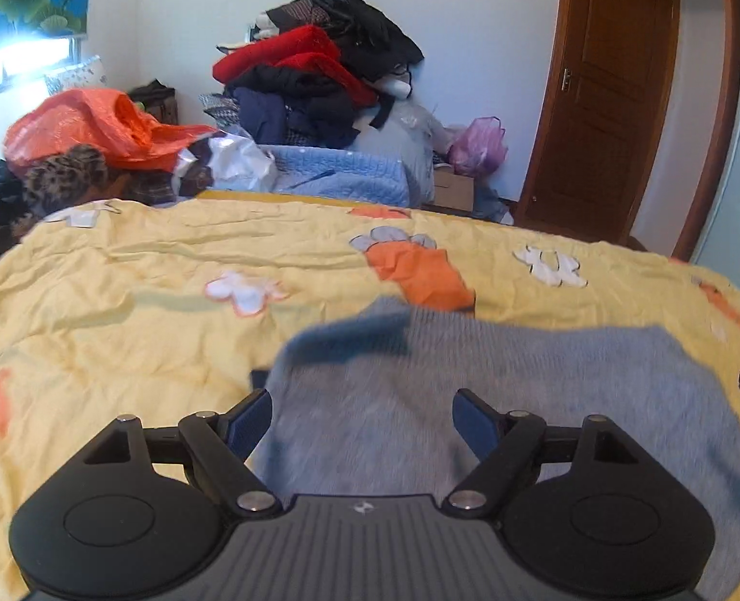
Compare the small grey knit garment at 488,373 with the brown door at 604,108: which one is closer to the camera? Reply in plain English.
In the comparison between the small grey knit garment at 488,373 and the brown door at 604,108, the closer to the camera is the small grey knit garment.
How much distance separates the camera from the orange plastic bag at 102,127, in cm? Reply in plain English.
The orange plastic bag at 102,127 is at a depth of 46 cm.
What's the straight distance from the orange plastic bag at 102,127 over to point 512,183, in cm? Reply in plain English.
The distance from the orange plastic bag at 102,127 to point 512,183 is 213 cm.
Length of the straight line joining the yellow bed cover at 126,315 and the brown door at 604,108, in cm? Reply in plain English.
Measured point to point, the yellow bed cover at 126,315 and the brown door at 604,108 are 246 cm apart.
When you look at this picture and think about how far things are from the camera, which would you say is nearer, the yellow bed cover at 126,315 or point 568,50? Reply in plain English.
Of the yellow bed cover at 126,315 and point 568,50, nearest the camera position is the yellow bed cover at 126,315.
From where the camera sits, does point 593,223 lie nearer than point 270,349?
No.
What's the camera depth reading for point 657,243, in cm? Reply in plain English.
Point 657,243 is at a depth of 183 cm.
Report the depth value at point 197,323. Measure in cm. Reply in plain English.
Point 197,323 appears at a camera distance of 24 cm.
